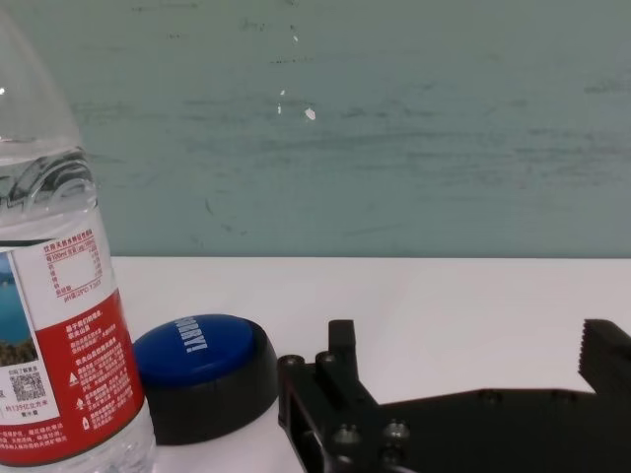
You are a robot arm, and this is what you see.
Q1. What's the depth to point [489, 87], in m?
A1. around 0.438 meters

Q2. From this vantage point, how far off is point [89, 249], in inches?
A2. around 8.8 inches

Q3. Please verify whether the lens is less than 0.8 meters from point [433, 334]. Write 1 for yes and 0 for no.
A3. 1

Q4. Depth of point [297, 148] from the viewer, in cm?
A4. around 49.4 centimeters

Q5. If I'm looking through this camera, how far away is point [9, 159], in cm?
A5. around 20.0 centimeters

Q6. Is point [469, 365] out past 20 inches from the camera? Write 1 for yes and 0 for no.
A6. 0

